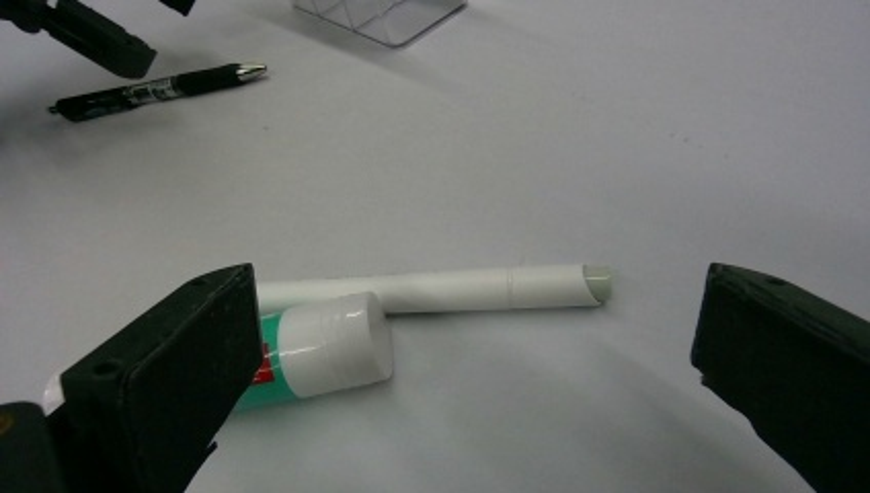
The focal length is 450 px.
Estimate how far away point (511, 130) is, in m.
0.189
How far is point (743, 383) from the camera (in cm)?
7.7
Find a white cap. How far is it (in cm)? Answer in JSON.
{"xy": [333, 333], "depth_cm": 11.9}
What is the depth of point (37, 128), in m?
0.282
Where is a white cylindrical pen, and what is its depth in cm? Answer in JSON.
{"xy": [544, 286], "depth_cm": 13.6}
